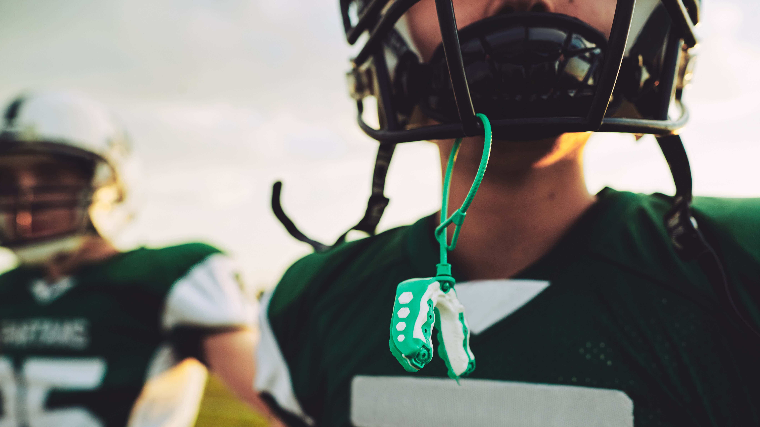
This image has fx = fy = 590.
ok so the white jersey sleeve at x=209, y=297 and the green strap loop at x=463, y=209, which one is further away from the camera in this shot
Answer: My answer is the white jersey sleeve.
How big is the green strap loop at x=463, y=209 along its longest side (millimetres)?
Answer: 102 millimetres or so.
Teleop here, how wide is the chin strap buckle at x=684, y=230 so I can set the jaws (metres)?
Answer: 0.020 metres wide.
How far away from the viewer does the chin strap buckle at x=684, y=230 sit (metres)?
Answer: The chin strap buckle at x=684, y=230 sits about 0.403 metres away.
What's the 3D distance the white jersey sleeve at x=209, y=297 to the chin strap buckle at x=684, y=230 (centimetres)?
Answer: I get 66.6 centimetres.
